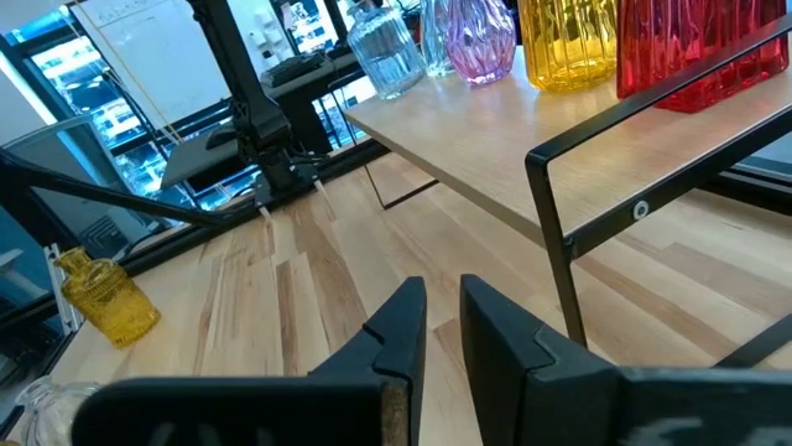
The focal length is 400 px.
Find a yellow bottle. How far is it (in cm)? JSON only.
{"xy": [103, 292], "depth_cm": 47.9}
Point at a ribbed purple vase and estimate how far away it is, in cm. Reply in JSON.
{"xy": [483, 37], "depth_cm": 34.2}
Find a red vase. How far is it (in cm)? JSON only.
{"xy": [675, 31], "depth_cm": 18.7}
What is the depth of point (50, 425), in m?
0.334
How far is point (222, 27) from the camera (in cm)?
57.1
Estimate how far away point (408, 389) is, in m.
0.058
